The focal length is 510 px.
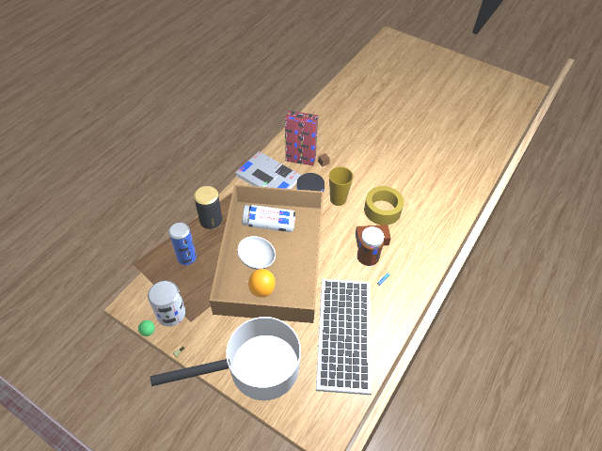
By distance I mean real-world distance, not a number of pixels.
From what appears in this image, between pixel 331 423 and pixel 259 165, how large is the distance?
2.639 ft

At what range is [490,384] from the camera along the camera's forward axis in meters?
1.99

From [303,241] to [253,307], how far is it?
27.8 centimetres

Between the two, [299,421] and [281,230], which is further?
[281,230]

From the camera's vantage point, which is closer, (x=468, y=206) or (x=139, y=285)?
(x=139, y=285)

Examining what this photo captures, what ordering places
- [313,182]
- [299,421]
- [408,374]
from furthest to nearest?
[408,374] > [313,182] > [299,421]

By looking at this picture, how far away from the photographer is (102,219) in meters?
2.43

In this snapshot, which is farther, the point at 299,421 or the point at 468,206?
the point at 468,206

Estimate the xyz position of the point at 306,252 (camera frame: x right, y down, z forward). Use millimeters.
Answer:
(14, 75, 1437)

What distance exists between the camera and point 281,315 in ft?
4.23

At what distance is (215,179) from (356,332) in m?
1.51

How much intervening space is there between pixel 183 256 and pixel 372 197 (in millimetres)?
562

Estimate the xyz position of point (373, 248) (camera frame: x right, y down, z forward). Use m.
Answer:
(0.191, 0.060, 1.346)

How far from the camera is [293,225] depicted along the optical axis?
1.44m

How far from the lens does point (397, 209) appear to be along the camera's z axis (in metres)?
1.48

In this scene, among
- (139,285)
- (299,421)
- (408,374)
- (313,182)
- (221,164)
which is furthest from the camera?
(221,164)

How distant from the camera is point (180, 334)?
1.28 m

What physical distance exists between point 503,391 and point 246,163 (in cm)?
131.7

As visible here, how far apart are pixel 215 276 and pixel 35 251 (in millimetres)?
1412

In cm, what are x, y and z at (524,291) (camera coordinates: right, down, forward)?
(97.7, 29.0, 224.3)

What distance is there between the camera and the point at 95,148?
2.70m

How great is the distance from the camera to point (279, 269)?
4.600ft

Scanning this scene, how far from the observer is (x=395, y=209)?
1.48 meters
